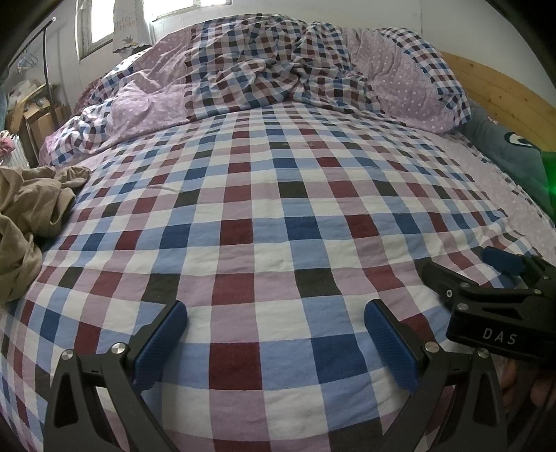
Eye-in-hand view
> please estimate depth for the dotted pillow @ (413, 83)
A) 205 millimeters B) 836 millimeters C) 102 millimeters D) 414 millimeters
D)
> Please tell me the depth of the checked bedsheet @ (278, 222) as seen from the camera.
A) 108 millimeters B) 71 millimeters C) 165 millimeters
C)
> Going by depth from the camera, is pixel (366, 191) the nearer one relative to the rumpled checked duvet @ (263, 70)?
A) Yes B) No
A)
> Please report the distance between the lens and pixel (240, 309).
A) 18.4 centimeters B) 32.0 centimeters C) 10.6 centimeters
C)
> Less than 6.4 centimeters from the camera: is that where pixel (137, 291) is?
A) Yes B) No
B)
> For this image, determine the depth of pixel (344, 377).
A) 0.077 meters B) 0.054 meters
A)
